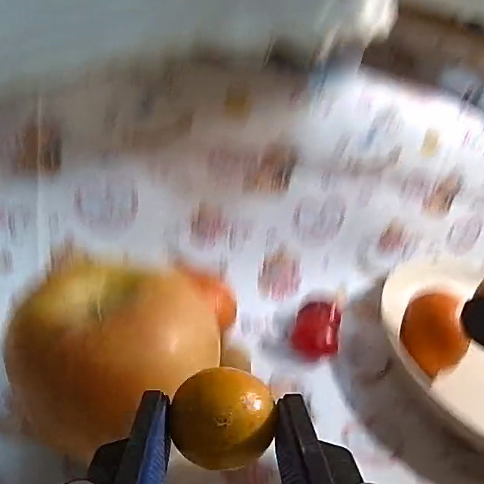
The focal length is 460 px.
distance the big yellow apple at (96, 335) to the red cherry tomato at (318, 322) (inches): 5.7
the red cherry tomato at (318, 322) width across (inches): 1.0
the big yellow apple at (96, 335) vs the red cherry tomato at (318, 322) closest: big yellow apple
